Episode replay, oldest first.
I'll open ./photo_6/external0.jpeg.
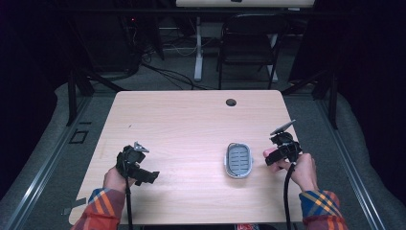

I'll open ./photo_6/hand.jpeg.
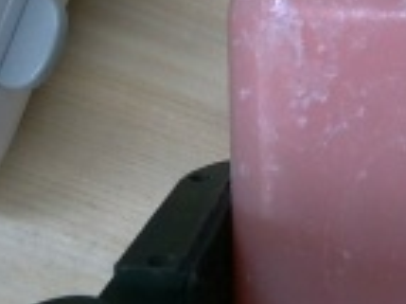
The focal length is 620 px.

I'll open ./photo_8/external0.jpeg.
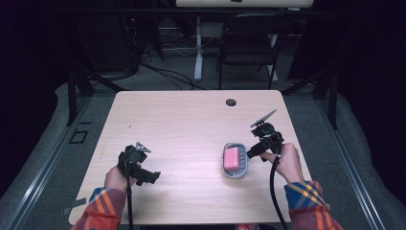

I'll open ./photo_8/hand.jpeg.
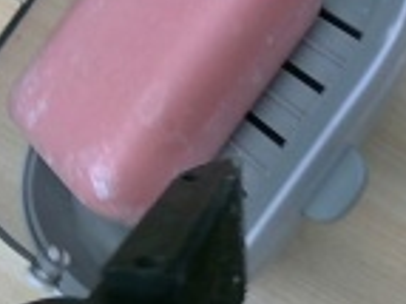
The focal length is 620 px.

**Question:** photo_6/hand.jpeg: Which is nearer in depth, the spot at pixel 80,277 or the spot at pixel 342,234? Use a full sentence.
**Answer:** Between the spot at pixel 80,277 and the spot at pixel 342,234, the one that comes first in depth is the spot at pixel 342,234.

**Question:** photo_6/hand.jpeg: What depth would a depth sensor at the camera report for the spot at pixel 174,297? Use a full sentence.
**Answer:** The spot at pixel 174,297 sits 7.1 cm from the camera.

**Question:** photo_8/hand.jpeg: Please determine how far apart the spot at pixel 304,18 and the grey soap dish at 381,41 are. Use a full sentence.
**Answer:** Going straight from the spot at pixel 304,18 to the grey soap dish at 381,41 covers 2.3 cm.

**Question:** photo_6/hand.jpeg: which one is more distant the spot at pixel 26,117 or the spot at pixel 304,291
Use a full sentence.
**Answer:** Of the pair the spot at pixel 26,117 and the spot at pixel 304,291, the one farther out is the spot at pixel 26,117.

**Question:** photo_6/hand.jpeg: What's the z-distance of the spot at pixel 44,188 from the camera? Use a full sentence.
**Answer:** Along the camera's viewing axis, the spot at pixel 44,188 is 17.5 cm out.

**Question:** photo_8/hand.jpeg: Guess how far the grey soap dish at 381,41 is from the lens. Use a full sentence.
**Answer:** The distance from the camera to the grey soap dish at 381,41 is 13.8 cm.

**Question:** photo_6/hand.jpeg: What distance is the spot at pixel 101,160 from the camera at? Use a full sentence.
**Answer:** Seen from the camera, the spot at pixel 101,160 lies at a depth of 17.0 cm.

